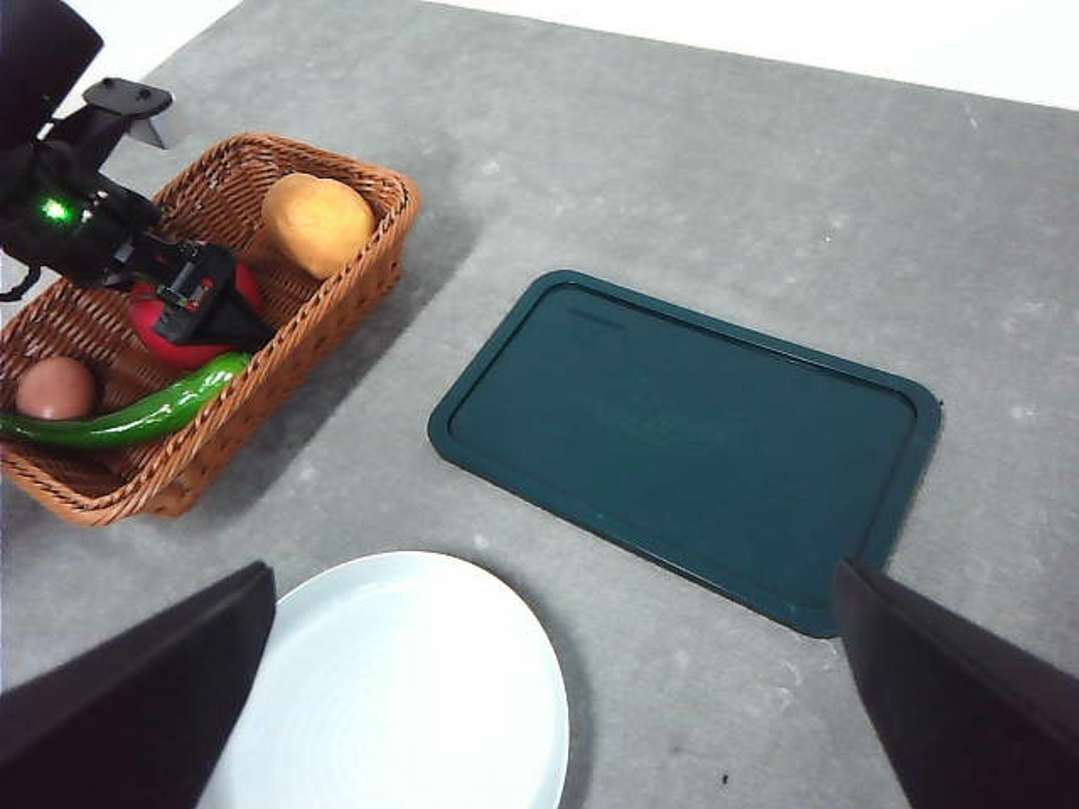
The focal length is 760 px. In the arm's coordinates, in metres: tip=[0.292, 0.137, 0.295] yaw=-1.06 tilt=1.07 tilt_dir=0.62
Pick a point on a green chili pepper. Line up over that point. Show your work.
Green chili pepper: at (159, 413)
Going straight down, the gripper lands: below the picture
Error right in the picture ≈ -0.286 m
Error up in the picture ≈ 0.240 m
Picture right, in the arm's axes = (cos(yaw), sin(yaw)) = (cos(-1.06), sin(-1.06)) = (0.489, -0.872)
Picture up, in the arm's axes = (-sin(yaw), cos(yaw)) = (0.872, 0.489)
Move = error right × picture right + error up × picture up = -0.286 × (0.489, -0.872) + 0.240 × (0.872, 0.489) = (0.069, 0.367) m
Goal = tip + move = (0.292, 0.137) + (0.069, 0.367) = (0.361, 0.504) m
Distance to move = √(0.069² + 0.367²) = 0.373 m
Lined up before moving (within 0.02 m)? 0.373 ≥ 0.02, so no
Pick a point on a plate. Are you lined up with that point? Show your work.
Plate: at (410, 690)
Going straight down, the gripper lands: below the picture
Error right in the picture ≈ -0.121 m
Error up in the picture ≈ 0.077 m
Picture right, in the arm's axes = (cos(yaw), sin(yaw)) = (cos(-1.06), sin(-1.06)) = (0.489, -0.872)
Picture up, in the arm's axes = (-sin(yaw), cos(yaw)) = (0.872, 0.489)
Move = error right × picture right + error up × picture up = -0.121 × (0.489, -0.872) + 0.077 × (0.872, 0.489) = (0.008, 0.143) m
Goal = tip + move = (0.292, 0.137) + (0.008, 0.143) = (0.300, 0.280) m
Distance to move = √(0.008² + 0.143²) = 0.143 m
Lined up (within 0.02 m)? 0.143 ≥ 0.02, so no
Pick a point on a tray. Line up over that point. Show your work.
Tray: at (739, 455)
Going straight down, the gripper lands: below the picture
Error right in the picture ≈ 0.059 m
Error up in the picture ≈ 0.196 m
Picture right, in the arm's axes = (cos(yaw), sin(yaw)) = (cos(-1.06), sin(-1.06)) = (0.489, -0.872)
Picture up, in the arm's axes = (-sin(yaw), cos(yaw)) = (0.872, 0.489)
Move = error right × picture right + error up × picture up = 0.059 × (0.489, -0.872) + 0.196 × (0.872, 0.489) = (0.200, 0.044) m
Goal = tip + move = (0.292, 0.137) + (0.200, 0.044) = (0.492, 0.181) m
Distance to move = √(0.200² + 0.044²) = 0.205 m
Lined up before moving (within 0.02 m)? 0.205 ≥ 0.02, so no
